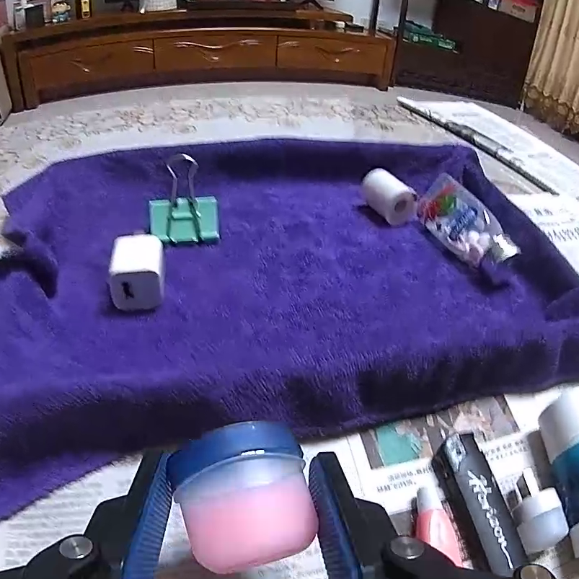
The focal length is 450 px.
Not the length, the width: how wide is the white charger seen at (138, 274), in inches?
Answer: 1.1 in
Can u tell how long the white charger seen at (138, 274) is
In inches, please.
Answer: 1.6 in
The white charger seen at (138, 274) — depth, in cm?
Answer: 21.1 cm
